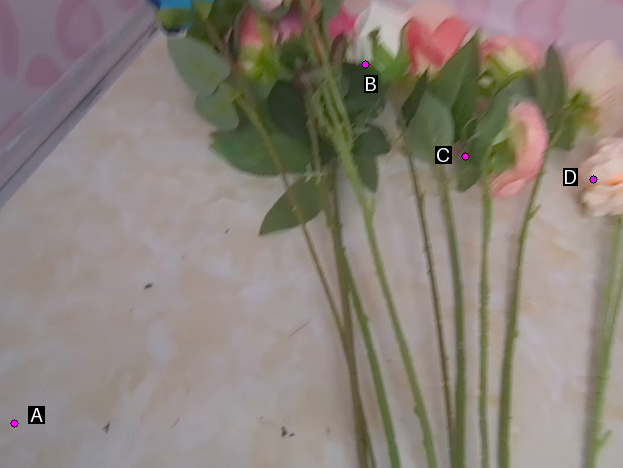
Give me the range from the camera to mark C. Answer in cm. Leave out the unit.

32.1

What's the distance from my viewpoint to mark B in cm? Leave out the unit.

35.0

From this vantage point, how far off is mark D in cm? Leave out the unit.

29.7

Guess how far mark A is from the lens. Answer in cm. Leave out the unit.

26.7

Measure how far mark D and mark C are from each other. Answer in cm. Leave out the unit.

10.5

